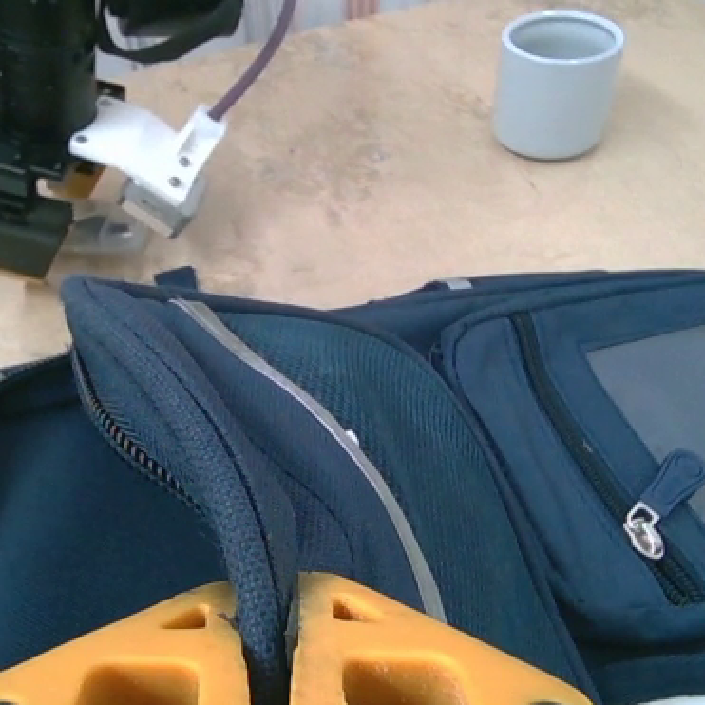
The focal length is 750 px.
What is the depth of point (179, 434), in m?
0.10
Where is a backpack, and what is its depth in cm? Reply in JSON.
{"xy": [612, 474], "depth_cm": 23.2}
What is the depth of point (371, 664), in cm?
7.1
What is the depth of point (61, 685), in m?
0.07
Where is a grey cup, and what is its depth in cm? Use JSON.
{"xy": [559, 73], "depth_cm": 44.7}
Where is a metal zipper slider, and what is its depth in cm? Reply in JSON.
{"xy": [681, 474], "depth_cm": 23.0}
